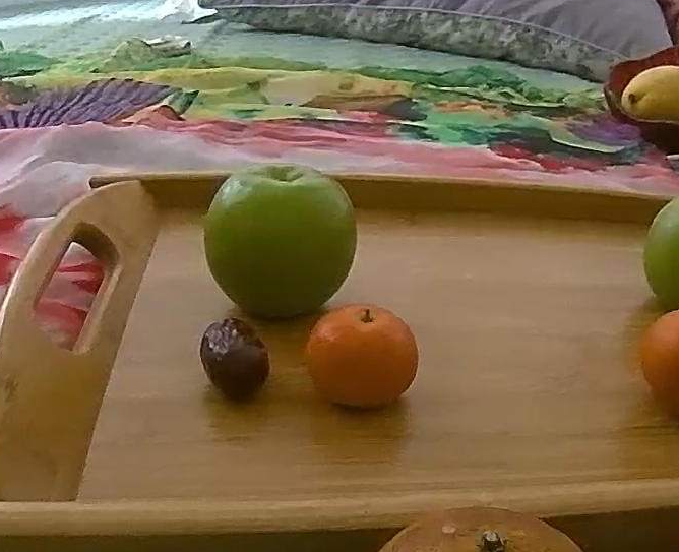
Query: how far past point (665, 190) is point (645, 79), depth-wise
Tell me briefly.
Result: 12.4 cm behind.
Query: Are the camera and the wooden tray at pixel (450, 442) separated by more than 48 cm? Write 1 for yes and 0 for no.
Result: 0
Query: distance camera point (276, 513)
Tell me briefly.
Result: Roughly 17.2 cm.
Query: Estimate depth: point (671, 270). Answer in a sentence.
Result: Its depth is about 29.7 cm.
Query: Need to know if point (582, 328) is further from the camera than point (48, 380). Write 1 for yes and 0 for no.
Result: 1
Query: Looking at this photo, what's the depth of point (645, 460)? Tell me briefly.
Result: Around 22.2 cm.
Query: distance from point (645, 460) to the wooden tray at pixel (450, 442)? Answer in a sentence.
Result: That's roughly 6.4 cm.
